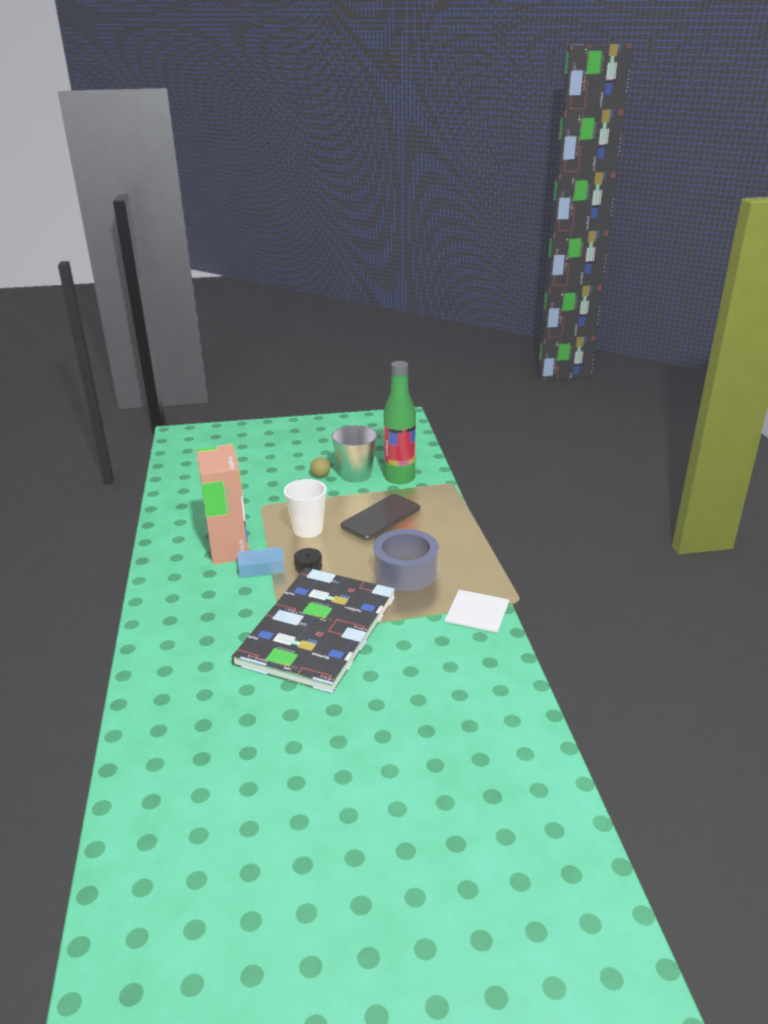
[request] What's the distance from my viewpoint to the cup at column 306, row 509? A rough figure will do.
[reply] 5 ft.
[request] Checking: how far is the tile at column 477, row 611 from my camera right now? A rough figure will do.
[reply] 4 ft.
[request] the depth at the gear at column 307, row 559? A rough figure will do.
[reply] 4 ft.
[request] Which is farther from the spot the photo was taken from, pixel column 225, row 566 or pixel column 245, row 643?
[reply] Pixel column 225, row 566.
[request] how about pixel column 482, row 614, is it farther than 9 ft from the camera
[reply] No.
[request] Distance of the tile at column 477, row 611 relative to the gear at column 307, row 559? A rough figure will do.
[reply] 1 ft.
